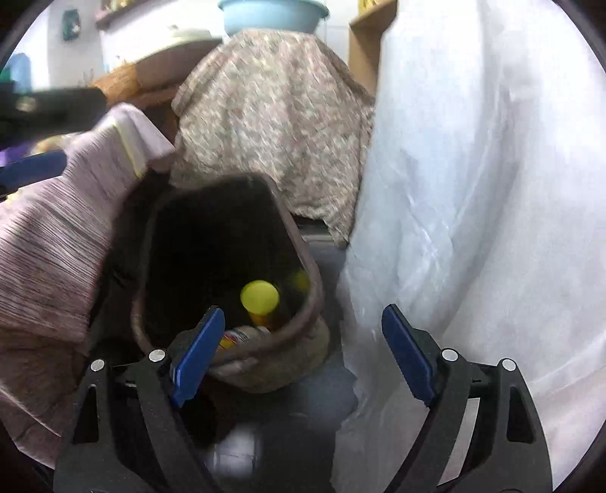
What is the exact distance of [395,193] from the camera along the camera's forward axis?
0.270 metres

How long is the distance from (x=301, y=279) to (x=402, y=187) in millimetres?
161

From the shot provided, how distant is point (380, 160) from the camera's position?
297mm

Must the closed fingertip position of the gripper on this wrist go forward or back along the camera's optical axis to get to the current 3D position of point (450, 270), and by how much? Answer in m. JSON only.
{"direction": "forward", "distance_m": 0.057}

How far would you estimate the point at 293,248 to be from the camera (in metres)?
0.269

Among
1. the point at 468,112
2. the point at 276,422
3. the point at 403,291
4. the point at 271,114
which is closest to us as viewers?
the point at 468,112

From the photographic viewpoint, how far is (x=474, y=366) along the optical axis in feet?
0.200

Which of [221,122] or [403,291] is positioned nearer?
[403,291]

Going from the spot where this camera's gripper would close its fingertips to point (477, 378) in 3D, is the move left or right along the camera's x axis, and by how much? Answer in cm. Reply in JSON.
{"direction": "right", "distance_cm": 6.1}

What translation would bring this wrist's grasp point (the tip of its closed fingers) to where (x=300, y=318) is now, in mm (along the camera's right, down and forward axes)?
(-4, 30, 76)

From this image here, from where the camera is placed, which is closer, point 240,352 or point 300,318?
point 240,352

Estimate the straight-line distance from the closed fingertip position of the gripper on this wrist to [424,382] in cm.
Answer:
7.9

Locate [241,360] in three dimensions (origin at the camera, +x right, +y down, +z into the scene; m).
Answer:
(-0.055, 0.102, 0.184)

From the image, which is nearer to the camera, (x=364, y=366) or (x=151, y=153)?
(x=151, y=153)

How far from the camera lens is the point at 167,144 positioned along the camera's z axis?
1.055 ft

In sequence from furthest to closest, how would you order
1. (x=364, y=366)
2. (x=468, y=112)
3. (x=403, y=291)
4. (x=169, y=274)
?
(x=364, y=366), (x=169, y=274), (x=403, y=291), (x=468, y=112)

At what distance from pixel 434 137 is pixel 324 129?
17.27 inches

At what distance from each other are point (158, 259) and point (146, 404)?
0.298 metres

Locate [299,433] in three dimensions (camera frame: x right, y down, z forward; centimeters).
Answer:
(-0.8, 45.2, 42.7)

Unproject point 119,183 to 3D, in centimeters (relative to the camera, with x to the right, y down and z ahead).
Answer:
(-23.1, -7.8, 21.9)

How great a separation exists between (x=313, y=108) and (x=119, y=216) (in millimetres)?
510

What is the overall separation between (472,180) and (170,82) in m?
0.705

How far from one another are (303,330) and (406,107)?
0.264m

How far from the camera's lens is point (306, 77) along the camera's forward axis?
469 mm

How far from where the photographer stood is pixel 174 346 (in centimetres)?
8.1

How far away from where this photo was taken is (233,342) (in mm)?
337

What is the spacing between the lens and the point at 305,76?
467mm
